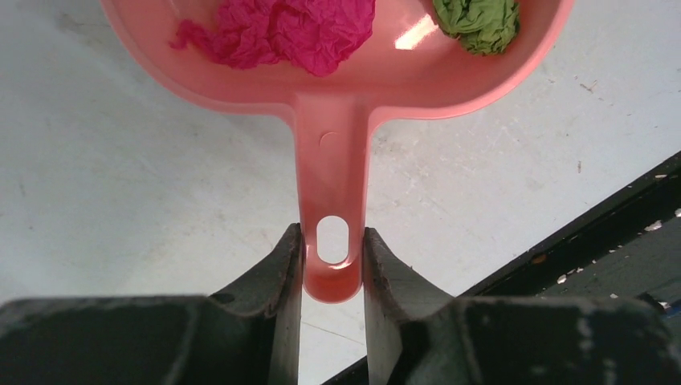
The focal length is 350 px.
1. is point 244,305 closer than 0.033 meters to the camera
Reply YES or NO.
NO
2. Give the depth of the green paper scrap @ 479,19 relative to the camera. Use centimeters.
It's 11.5 centimeters away.
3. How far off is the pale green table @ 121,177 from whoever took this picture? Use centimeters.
Approximately 21.2 centimeters.
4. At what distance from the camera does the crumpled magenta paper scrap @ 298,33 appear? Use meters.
That's 0.121 meters.
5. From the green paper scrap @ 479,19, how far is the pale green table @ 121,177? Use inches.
8.4 inches
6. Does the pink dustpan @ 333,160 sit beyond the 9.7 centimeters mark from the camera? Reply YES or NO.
YES
